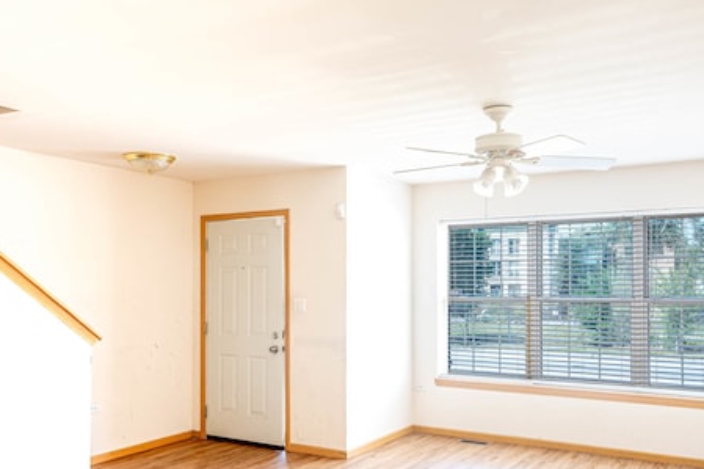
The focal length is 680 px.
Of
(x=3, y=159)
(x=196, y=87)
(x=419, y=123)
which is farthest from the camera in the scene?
(x=3, y=159)

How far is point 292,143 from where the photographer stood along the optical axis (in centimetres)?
459

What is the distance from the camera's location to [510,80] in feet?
10.3

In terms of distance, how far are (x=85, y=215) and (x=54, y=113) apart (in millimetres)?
1668

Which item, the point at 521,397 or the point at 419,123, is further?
the point at 521,397

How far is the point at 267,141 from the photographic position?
179 inches

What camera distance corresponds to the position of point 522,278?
5.95 meters

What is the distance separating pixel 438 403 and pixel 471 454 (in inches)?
31.1

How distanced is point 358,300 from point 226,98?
251 centimetres

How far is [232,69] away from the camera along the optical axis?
3.02 metres

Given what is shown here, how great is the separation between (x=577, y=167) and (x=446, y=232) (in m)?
2.59

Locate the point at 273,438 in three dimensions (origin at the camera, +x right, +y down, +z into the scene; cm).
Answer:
(-66, 172, 570)

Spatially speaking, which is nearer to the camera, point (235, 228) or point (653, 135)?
point (653, 135)

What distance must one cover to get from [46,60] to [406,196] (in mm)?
3867

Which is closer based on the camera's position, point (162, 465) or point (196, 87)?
point (196, 87)

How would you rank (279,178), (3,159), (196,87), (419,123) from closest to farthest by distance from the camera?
(196,87) → (419,123) → (3,159) → (279,178)

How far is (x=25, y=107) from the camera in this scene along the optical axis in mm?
3766

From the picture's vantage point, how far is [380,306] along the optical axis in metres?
5.88

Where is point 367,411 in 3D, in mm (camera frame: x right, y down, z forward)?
(132, 1476, 5605)

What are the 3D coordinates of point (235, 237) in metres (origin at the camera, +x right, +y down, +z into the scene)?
(-1.01, 0.03, 6.03)

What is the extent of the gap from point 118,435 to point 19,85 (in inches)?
124

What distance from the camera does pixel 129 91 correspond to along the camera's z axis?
3.41m

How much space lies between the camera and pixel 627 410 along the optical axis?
5.26 metres
